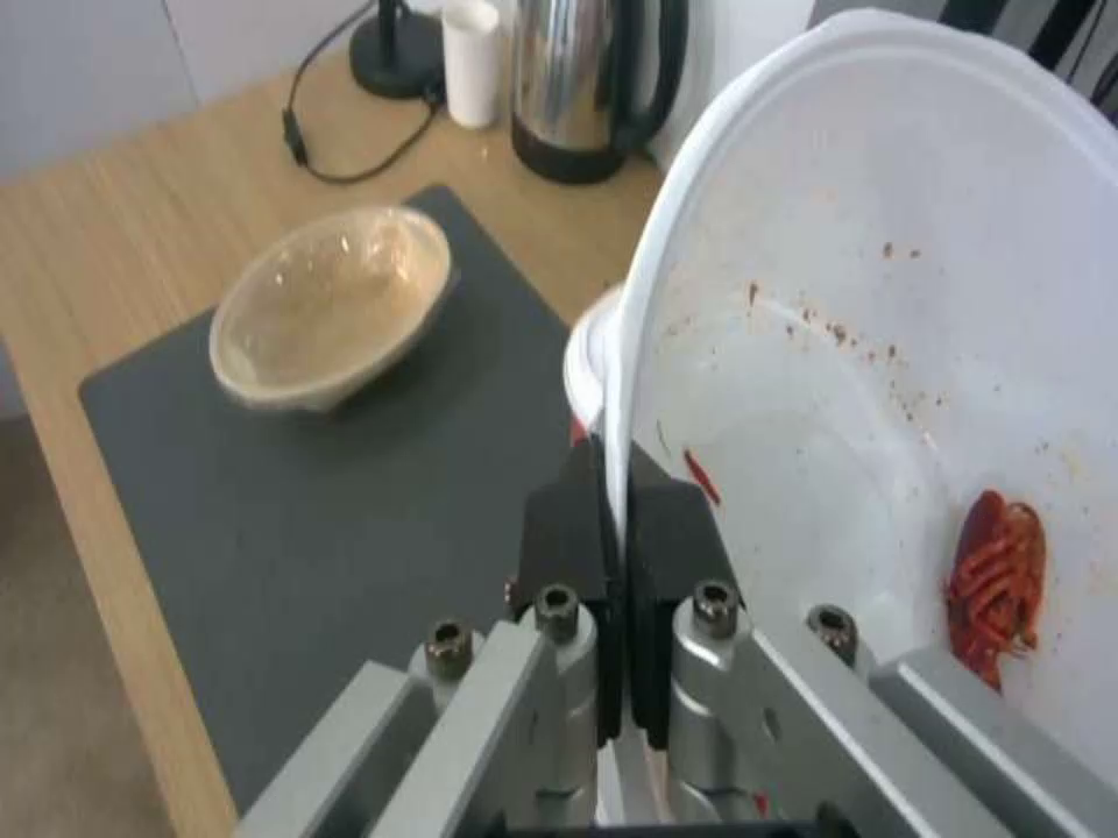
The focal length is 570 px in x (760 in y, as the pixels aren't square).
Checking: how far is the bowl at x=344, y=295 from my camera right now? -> roughly 0.546 m
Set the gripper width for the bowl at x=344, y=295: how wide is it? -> roughly 0.150 m
